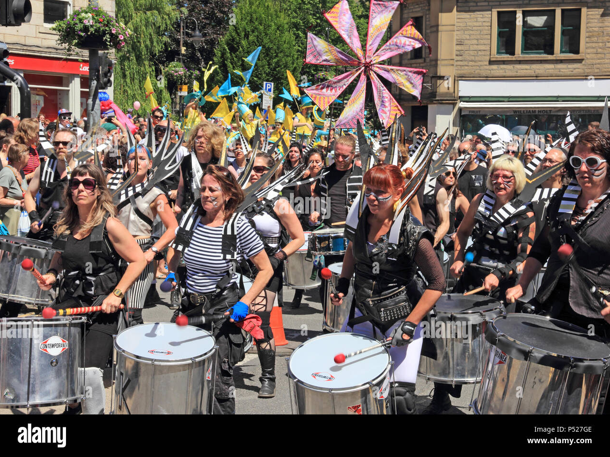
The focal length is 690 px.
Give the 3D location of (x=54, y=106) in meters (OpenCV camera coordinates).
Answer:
(-10.50, -5.10, 29.11)

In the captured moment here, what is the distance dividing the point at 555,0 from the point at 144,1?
18.8m

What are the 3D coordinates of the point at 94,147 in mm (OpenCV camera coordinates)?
(-2258, -868, 7433)

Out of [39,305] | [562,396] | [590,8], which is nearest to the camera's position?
[562,396]

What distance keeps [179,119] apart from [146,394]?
25038 mm

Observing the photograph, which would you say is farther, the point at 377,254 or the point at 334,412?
the point at 377,254

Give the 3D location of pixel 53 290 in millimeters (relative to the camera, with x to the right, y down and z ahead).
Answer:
(-2051, 506, 5671)

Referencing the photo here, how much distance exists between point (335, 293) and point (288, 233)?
1.89 m

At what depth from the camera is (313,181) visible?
830cm

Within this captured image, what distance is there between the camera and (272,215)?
20.3 ft

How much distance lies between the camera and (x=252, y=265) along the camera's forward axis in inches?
217

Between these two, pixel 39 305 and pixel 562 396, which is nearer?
pixel 562 396

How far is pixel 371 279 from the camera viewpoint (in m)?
4.04

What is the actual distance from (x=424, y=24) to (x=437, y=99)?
370 centimetres

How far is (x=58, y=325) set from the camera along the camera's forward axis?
390 centimetres

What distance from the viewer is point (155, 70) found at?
1521 inches

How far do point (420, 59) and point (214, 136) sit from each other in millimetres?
27169

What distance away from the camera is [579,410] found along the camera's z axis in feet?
10.9

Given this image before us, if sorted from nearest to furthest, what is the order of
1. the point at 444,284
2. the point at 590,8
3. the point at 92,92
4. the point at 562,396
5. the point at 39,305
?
the point at 562,396 → the point at 444,284 → the point at 39,305 → the point at 92,92 → the point at 590,8

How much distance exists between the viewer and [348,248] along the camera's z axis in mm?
4320

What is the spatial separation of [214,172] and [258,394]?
6.34 ft
